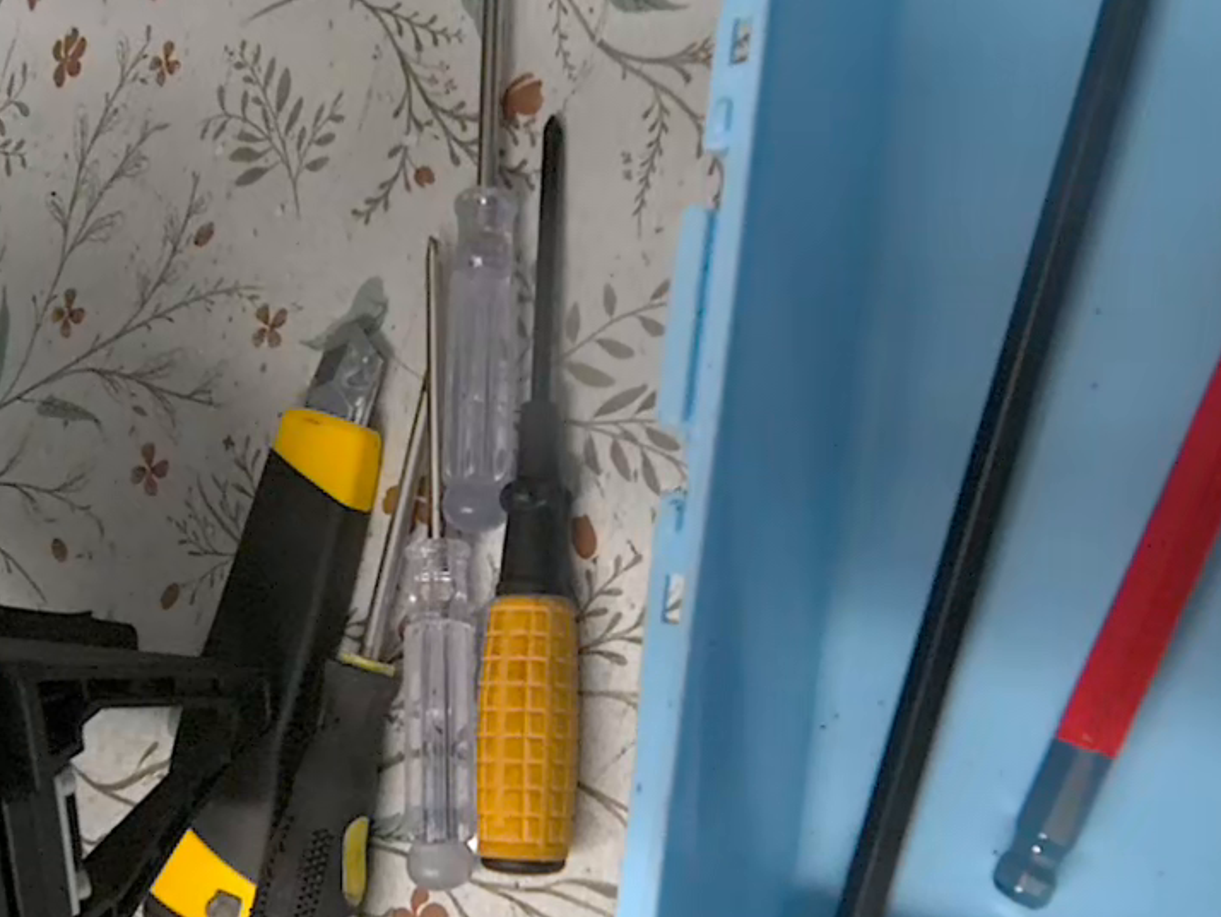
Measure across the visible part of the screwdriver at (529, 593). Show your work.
Real size ≈ 15.8 cm
Edge pixels: (523, 873), (541, 150)
Apparent size = √((541 − 523)² + (873 − 150)²) = 723 px
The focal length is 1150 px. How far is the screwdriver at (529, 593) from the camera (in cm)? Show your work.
Distance = focal length × real size ÷ apparent size = 1150 × 15.8 ÷ 723 = 25.1 cm
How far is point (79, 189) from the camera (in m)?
0.359
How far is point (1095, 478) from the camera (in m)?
0.206
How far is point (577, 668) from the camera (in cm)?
25.8
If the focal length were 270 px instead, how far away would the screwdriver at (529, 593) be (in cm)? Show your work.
Distance = focal length × real size ÷ apparent size = 270 × 15.8 ÷ 723 = 5.9 cm
